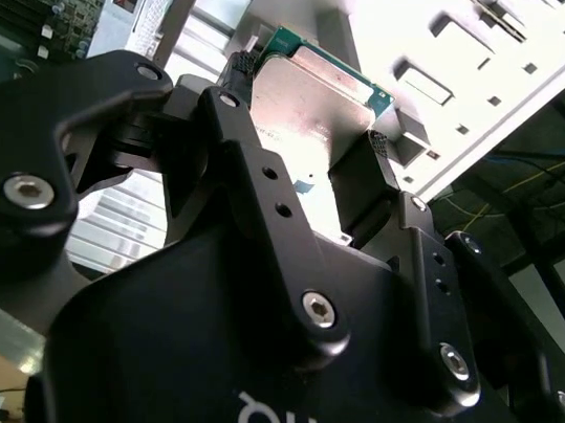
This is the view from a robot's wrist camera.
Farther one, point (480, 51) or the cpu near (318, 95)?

point (480, 51)

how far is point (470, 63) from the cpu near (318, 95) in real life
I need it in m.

0.285 m

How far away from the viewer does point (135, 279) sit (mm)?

66 mm

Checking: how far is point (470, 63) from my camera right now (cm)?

37.1 cm

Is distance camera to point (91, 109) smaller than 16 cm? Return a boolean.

true

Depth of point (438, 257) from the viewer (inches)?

4.2 in

